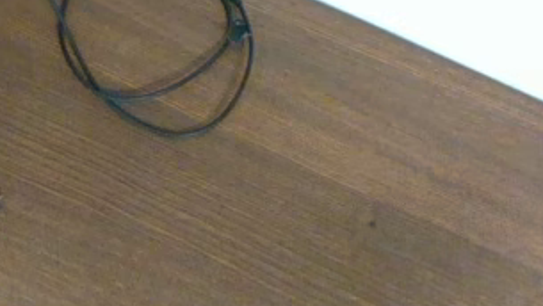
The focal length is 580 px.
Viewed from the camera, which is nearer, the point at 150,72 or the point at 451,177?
the point at 150,72

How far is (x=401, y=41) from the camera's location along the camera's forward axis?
0.549 meters

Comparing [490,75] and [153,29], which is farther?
[490,75]

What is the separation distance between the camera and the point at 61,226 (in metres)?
0.422

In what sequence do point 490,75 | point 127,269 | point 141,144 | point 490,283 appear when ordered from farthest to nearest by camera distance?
1. point 490,75
2. point 490,283
3. point 141,144
4. point 127,269

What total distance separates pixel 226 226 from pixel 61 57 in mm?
195

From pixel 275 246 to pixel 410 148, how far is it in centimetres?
14.8

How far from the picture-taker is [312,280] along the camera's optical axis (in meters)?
0.457

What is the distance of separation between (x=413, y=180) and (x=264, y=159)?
12.8 cm

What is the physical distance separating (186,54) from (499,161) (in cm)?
28.3

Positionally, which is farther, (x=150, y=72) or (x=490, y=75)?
(x=490, y=75)

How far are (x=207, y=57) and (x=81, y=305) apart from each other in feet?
0.754

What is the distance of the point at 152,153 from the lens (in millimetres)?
459

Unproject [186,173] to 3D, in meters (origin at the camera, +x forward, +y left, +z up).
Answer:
(0.460, 0.069, -0.016)

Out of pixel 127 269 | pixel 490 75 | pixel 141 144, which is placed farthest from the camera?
pixel 490 75

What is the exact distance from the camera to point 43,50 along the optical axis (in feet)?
1.525

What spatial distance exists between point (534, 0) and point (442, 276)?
0.217m

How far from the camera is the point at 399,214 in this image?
493mm

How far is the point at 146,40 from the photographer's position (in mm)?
490

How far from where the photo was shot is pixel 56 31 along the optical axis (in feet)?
1.553

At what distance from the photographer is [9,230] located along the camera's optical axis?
0.412m

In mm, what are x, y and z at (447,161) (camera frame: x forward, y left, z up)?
(520, -146, -8)

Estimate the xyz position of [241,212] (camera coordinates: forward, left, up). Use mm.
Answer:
(461, 25, -48)
